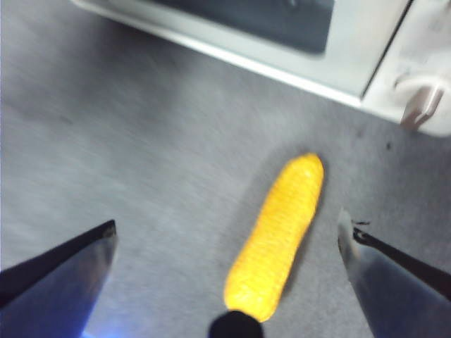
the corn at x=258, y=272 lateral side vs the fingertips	right
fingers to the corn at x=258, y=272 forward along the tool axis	66 millimetres
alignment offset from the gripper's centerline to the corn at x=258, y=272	right by 20 millimetres, then down by 77 millimetres
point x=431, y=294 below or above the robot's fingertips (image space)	below
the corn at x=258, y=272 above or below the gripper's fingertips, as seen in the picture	below
